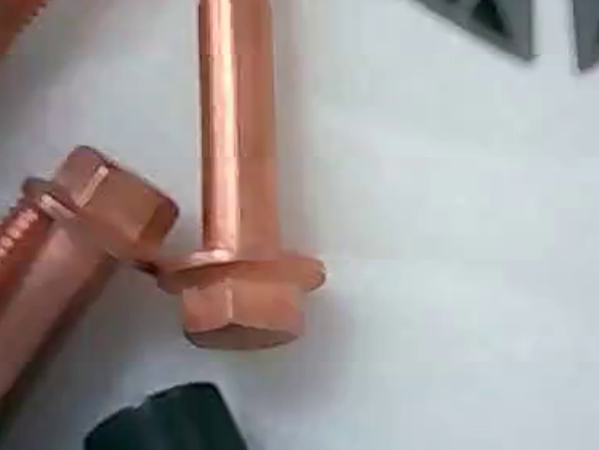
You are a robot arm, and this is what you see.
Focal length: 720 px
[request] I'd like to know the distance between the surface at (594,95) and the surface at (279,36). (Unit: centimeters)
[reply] 9 cm
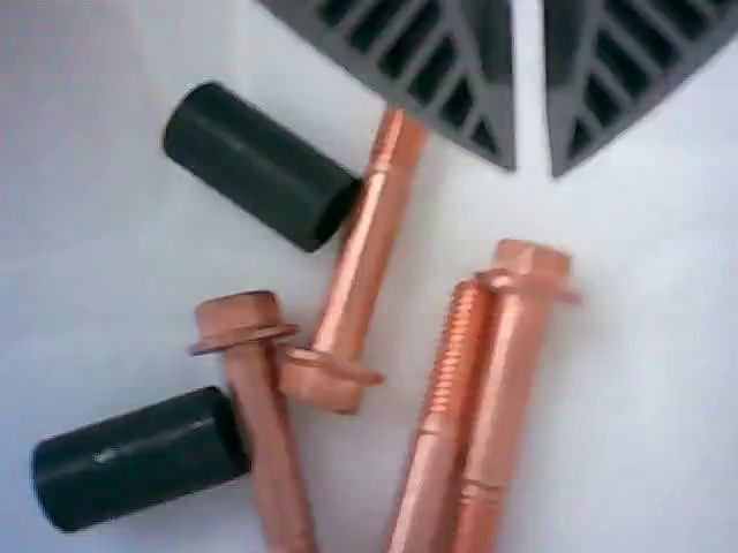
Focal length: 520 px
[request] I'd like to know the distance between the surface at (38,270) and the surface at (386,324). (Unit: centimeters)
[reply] 15 cm
